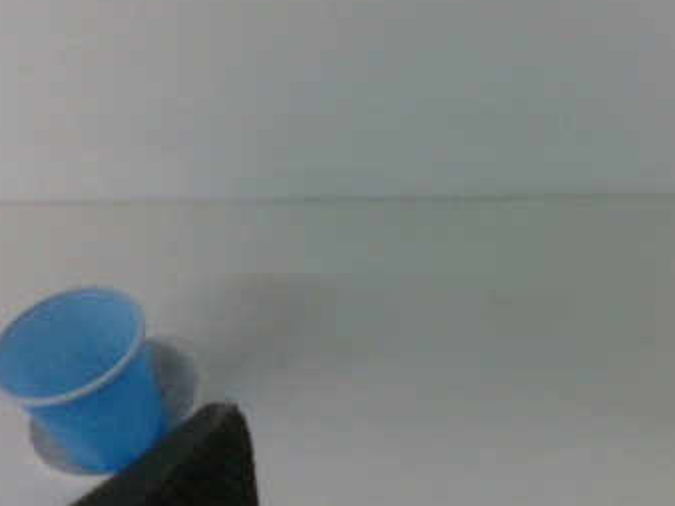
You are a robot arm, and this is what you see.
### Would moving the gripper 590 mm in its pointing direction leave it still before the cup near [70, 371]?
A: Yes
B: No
B: No

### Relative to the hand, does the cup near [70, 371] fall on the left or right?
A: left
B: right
A: left

